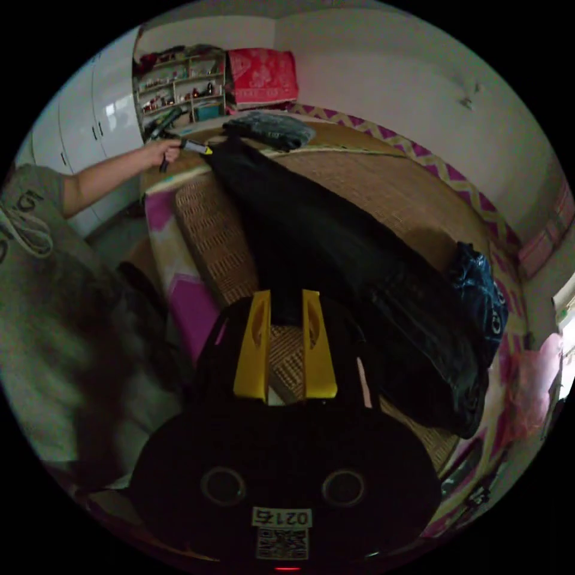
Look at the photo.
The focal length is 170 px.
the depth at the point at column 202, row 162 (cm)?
50.5 cm

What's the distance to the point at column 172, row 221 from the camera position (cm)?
35.4 cm

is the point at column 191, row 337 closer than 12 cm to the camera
no

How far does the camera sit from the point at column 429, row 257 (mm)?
347 mm

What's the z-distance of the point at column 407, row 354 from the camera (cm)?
20.4 cm

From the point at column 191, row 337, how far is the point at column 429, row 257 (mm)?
565 mm

